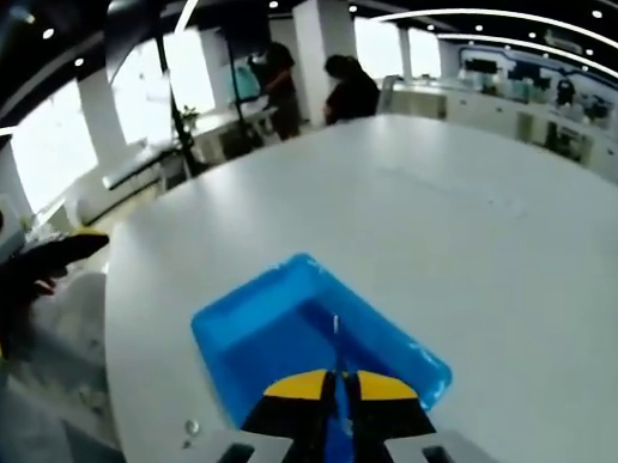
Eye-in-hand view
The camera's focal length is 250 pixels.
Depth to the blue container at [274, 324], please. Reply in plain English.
0.233 m.
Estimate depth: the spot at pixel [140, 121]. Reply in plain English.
I'd say 2.772 m.
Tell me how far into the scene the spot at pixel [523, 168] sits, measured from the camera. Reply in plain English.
The depth is 0.440 m.
